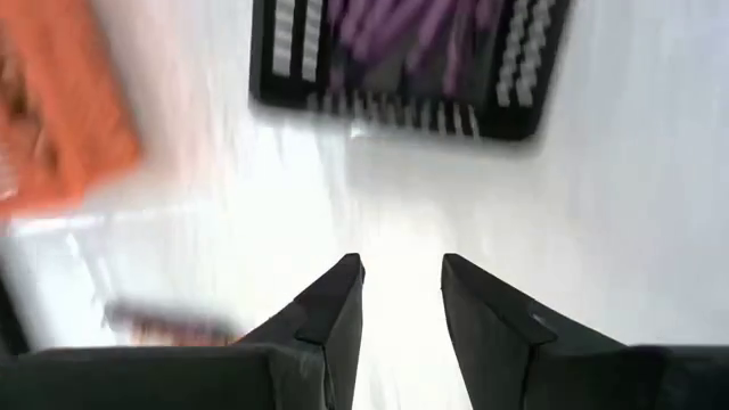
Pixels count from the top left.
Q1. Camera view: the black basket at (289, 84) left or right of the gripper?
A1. left

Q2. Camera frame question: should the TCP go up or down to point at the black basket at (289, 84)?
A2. up

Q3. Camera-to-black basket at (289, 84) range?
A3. about 0.158 meters

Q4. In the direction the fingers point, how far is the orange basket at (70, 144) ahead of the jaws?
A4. about 0.074 meters

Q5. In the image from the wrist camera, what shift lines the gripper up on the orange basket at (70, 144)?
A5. left by 0.150 meters / up by 0.025 meters

